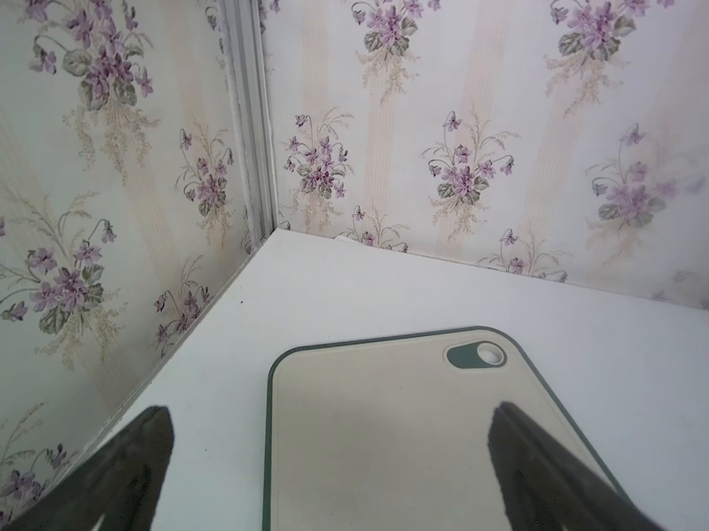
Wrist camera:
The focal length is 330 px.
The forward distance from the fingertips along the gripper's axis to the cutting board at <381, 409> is 15.0 centimeters.
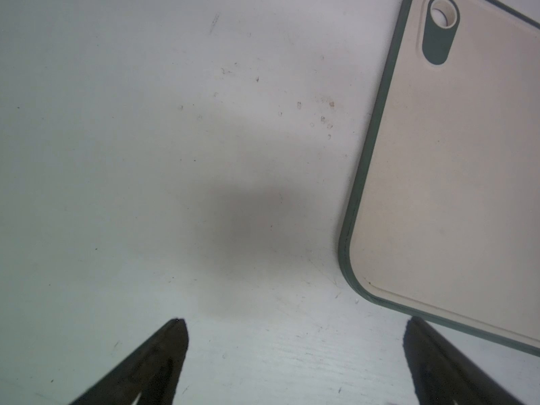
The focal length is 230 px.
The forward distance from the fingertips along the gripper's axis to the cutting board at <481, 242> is 9.2 centimeters.
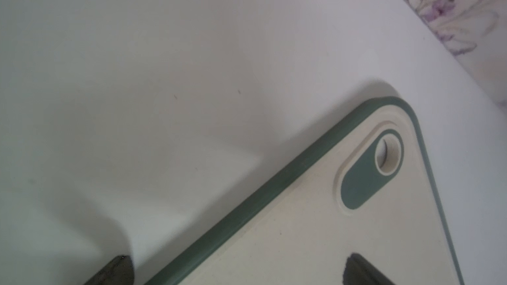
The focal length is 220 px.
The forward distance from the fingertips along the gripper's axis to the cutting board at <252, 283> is 1.3 centimeters.
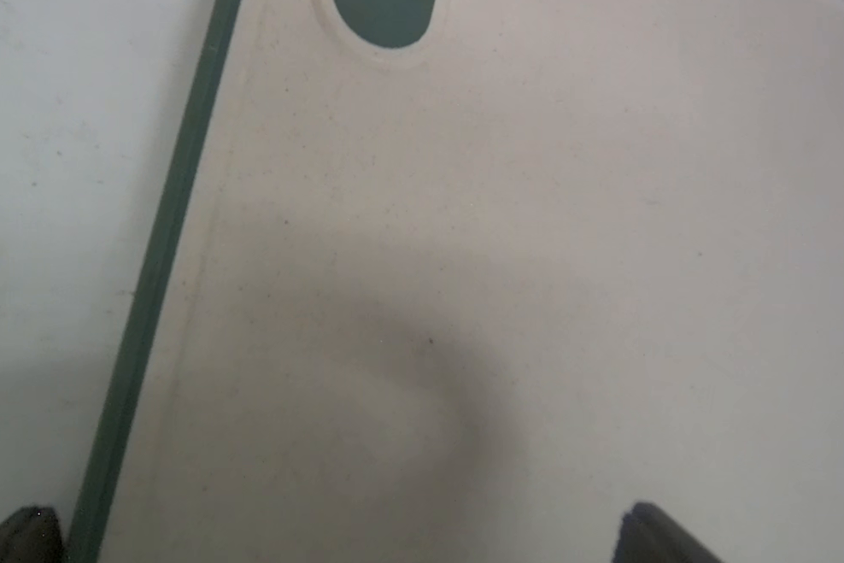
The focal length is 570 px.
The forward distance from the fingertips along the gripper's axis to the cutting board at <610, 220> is 5.4 centimeters.
